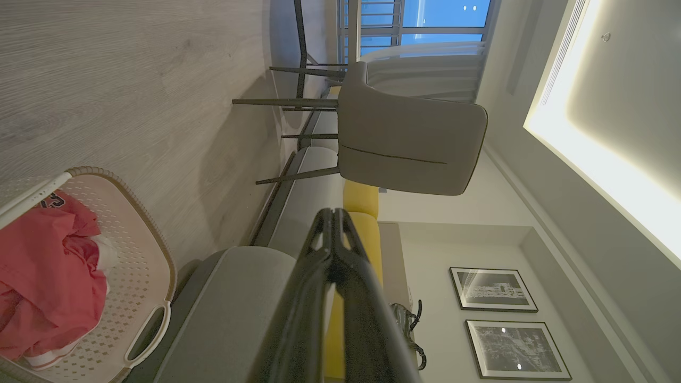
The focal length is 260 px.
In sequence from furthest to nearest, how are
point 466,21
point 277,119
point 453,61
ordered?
1. point 466,21
2. point 453,61
3. point 277,119

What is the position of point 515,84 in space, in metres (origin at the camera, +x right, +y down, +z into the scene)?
(2.161, -1.166, 3.095)

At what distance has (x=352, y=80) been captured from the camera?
3.494 ft

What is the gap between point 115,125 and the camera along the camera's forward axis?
515 mm

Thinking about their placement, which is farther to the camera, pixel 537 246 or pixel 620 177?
pixel 537 246

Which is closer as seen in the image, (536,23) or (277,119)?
(277,119)

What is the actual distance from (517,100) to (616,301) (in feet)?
7.460

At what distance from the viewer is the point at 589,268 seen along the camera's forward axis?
1987mm

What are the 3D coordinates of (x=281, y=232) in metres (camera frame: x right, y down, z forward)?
(-0.248, 0.229, 1.132)

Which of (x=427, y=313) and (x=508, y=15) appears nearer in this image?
(x=427, y=313)

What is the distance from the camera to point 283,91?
154.9 centimetres

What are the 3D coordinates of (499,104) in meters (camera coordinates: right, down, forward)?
(2.158, -1.017, 3.417)

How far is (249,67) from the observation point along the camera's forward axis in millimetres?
1118

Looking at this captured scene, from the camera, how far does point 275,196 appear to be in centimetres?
144.1

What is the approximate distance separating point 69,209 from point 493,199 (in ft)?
10.315

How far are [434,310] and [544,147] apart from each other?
1992 mm

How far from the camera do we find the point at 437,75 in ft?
8.996

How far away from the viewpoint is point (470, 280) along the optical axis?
88.81 inches

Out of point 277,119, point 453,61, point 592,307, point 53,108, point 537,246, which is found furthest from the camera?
point 453,61

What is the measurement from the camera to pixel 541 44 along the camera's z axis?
2659 millimetres

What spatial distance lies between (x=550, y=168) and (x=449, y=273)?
1.459 metres

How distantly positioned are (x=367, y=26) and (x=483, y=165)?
7.695 feet

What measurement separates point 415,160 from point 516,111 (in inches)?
114.34
